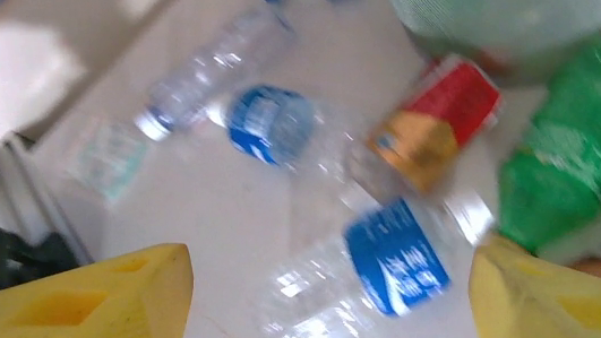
From which side should air be blown at the green bottle located at [555, 179] to move it away from the photo's middle, right or left?
Left.

Suppose the green bottle located at [555, 179] and the white cap located at [147, 122] swapped positions. From the camera's view, which side of the green bottle located at [555, 179] would the white cap located at [147, 122] sit on, right or left?
Right.

